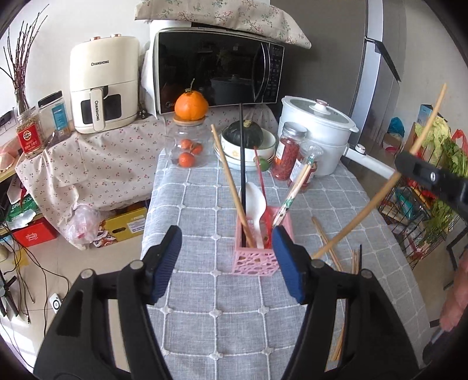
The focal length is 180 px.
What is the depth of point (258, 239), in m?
0.240
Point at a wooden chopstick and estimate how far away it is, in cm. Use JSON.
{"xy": [241, 214], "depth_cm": 22.4}
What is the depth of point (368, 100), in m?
0.442
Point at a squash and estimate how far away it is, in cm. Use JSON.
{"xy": [190, 106], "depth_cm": 36.9}
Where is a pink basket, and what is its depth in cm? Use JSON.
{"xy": [251, 262], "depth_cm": 22.6}
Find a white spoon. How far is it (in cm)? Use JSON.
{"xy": [256, 203], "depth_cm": 24.3}
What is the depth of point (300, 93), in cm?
69.5
